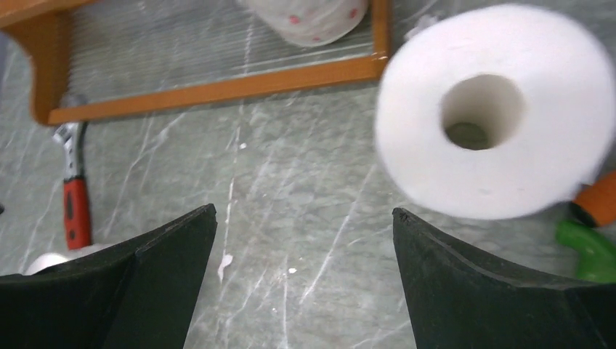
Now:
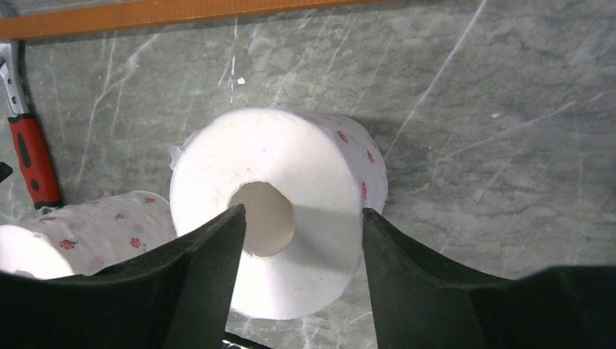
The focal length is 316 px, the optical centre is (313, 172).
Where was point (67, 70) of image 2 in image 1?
[114, 142]
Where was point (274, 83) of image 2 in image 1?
[268, 147]
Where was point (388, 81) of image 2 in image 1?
[354, 141]
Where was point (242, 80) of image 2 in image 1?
[244, 145]
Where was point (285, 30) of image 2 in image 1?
[277, 107]
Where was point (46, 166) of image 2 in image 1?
[84, 218]
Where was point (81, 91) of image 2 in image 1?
[122, 157]
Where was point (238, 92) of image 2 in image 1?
[240, 154]
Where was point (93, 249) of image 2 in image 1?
hidden
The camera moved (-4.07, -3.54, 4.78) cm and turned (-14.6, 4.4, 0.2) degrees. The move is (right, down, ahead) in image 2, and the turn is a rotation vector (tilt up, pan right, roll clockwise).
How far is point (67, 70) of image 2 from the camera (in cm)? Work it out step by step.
Same point in image 1: (114, 142)
Lens distortion: small
Corrected for the turn = (114, 142) rotated by (14.6, -4.4, -0.2) degrees = (64, 53)
Parallax in y = 53 - 70 = -17 px
Pixels from centre = 53 - 172 = -119 px
Depth = (focal length * move down - pixels from centre * move ahead) / parallax = (316 * (-3.54) - (-119) * 4.78) / (-17) = (-1118.64 - (-568.82)) / (-17) = -549.82 / (-17) = 32.3 cm
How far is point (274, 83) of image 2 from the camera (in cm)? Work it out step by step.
Same point in image 1: (268, 147)
Lens distortion: small
Corrected for the turn = (268, 147) rotated by (14.6, -4.4, -0.2) degrees = (239, 62)
Parallax in x = 239 - 274 = -35 px
Pixels from centre = 239 - 313 = -74 px
Depth = (focal length * move right - pixels from centre * move ahead) / parallax = (316 * (-4.07) - (-74) * 4.78) / (-35) = (-1286.12 - (-353.72)) / (-35) = -932.4 / (-35) = 26.6 cm
